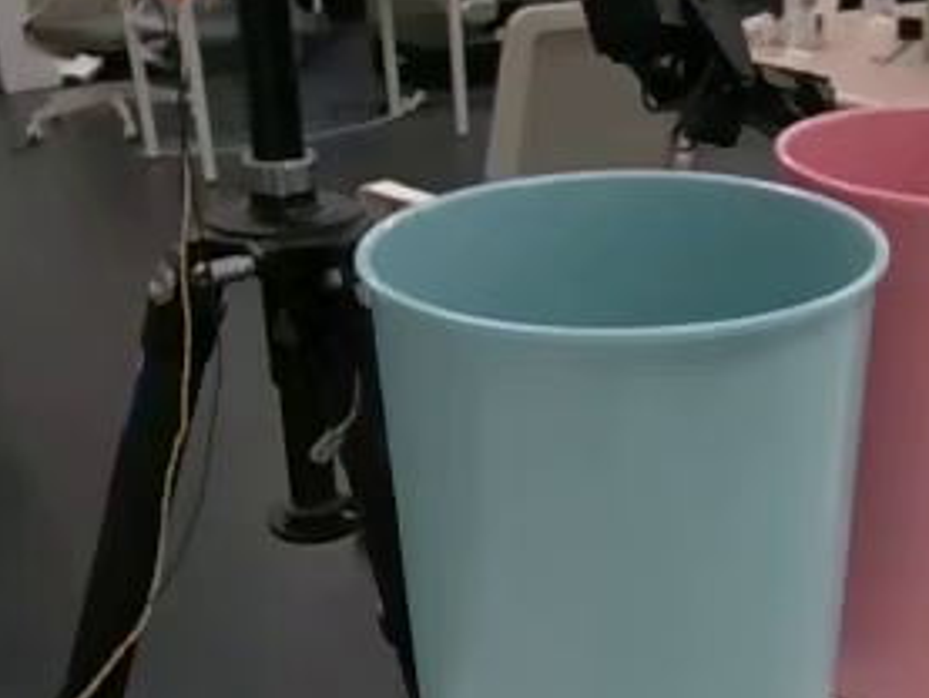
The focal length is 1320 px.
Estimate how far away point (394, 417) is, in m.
0.403
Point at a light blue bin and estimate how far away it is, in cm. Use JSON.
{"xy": [625, 478], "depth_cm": 36.2}
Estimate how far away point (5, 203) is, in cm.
471.3
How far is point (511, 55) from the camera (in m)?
1.876
